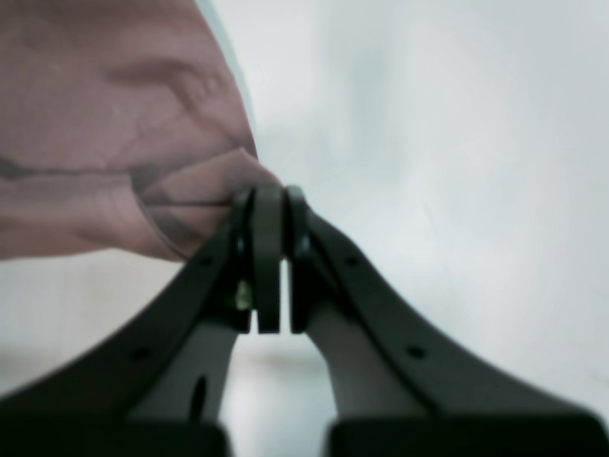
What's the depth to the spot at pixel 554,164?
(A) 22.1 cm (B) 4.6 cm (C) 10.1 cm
A
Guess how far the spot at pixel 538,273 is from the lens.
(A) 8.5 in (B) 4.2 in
A
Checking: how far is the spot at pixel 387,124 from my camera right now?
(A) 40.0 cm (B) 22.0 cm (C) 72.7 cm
B
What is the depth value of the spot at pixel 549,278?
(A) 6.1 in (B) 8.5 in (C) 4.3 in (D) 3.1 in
B
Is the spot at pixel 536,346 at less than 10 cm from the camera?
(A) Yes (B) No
B
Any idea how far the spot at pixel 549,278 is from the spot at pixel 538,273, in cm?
0.7 cm.
